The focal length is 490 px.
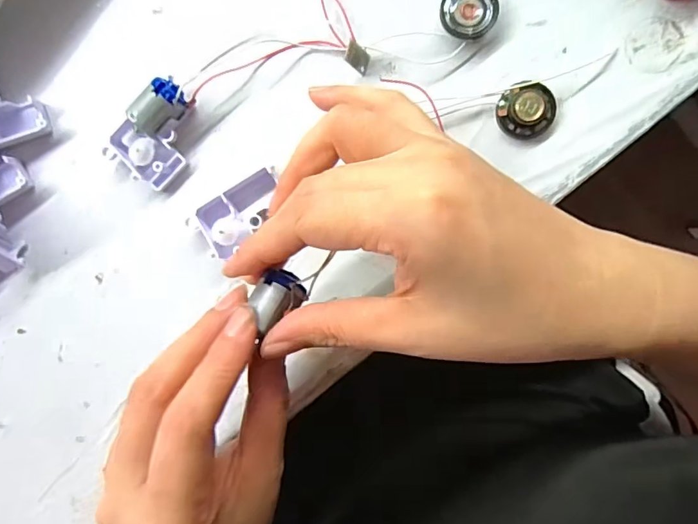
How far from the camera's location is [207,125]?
9.61 inches

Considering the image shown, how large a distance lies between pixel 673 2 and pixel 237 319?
0.24 meters

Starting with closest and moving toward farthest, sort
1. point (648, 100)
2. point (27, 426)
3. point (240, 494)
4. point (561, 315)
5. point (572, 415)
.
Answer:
point (561, 315) → point (240, 494) → point (648, 100) → point (27, 426) → point (572, 415)

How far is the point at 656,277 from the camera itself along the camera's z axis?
0.582 ft

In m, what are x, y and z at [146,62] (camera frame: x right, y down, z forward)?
(-0.103, -0.102, 0.244)

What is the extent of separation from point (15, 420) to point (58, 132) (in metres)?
0.16

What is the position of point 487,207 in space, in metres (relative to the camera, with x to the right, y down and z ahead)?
(0.043, -0.017, 0.153)

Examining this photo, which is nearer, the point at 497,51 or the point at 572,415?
the point at 497,51

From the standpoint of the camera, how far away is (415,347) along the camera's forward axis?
0.17 metres

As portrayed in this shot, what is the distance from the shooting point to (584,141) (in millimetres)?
234

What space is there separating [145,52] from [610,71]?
227 millimetres

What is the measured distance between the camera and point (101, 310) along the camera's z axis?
0.839ft

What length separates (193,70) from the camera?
0.24 meters

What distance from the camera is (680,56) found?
229 millimetres

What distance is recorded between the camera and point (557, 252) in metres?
0.16

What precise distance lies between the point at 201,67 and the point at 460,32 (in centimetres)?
12.6

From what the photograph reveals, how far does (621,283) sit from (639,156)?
2.491 feet

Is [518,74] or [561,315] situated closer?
[561,315]

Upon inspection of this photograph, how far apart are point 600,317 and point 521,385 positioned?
19.3 centimetres

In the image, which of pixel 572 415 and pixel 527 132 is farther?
pixel 572 415

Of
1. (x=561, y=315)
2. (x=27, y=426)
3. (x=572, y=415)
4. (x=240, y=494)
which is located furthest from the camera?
(x=572, y=415)

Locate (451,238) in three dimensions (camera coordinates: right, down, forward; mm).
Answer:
(30, -7, 145)

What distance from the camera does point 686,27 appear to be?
0.23m
